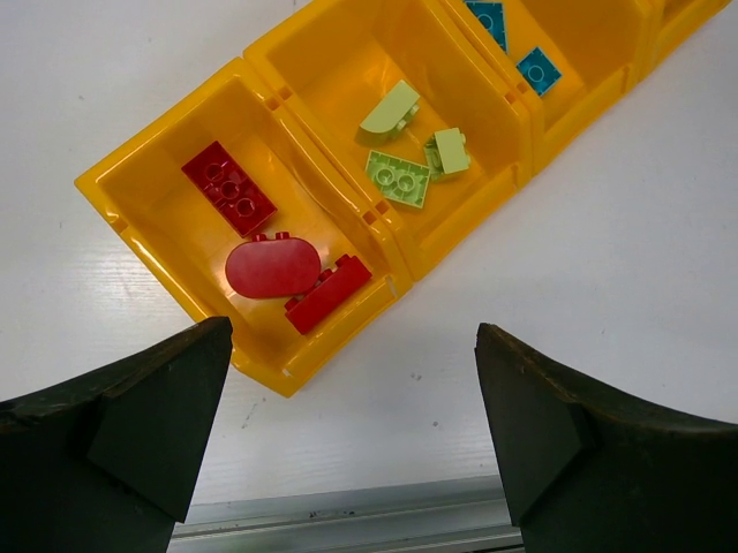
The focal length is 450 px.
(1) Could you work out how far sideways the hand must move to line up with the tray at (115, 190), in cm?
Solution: 14.1 cm to the left
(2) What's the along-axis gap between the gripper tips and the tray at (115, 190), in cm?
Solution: Roughly 12.2 cm
